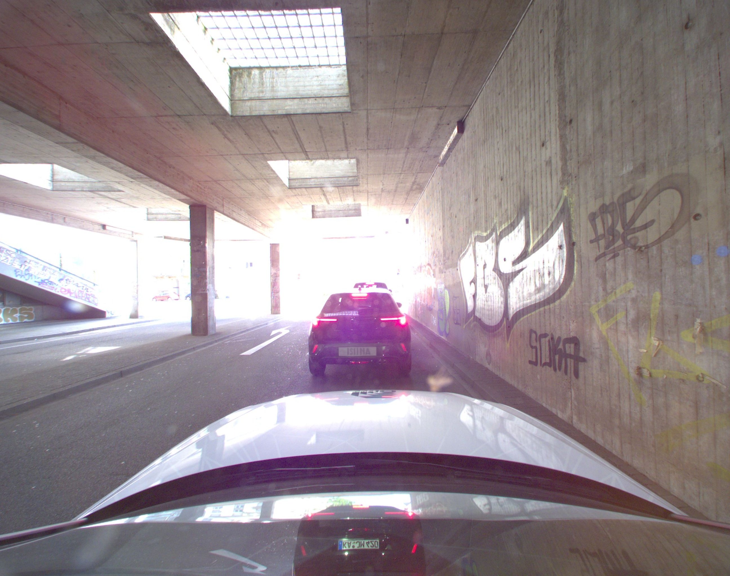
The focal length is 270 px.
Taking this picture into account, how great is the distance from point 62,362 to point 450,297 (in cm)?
893

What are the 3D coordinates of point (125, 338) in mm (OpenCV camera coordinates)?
(-8128, 1705, 9076)

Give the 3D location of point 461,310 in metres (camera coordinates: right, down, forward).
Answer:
(2.02, 0.53, 6.07)

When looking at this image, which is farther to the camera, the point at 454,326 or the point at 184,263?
the point at 184,263

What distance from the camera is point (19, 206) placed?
34.0 ft

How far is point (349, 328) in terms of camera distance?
443 cm

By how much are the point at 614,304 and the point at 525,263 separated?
4.44ft

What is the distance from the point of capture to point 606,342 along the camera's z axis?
2.38m

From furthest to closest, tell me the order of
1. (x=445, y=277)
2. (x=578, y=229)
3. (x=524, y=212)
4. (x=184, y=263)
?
(x=184, y=263) > (x=445, y=277) > (x=524, y=212) > (x=578, y=229)

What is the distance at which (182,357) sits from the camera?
621cm

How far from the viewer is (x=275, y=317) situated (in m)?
13.9

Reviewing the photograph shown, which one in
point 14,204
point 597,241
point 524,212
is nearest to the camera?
point 597,241

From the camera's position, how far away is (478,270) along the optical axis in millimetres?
5069

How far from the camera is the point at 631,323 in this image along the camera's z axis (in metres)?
2.14

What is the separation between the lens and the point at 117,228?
14232 mm

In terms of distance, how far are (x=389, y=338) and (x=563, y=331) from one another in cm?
241

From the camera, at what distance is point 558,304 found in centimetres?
295

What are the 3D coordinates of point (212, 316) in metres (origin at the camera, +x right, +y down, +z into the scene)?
(-5.04, 0.96, 8.74)

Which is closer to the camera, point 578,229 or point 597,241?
point 597,241

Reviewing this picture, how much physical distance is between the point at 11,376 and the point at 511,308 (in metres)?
8.78

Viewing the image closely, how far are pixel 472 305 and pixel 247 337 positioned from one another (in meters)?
6.92

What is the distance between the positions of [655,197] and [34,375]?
8487mm

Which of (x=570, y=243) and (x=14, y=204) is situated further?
(x=14, y=204)
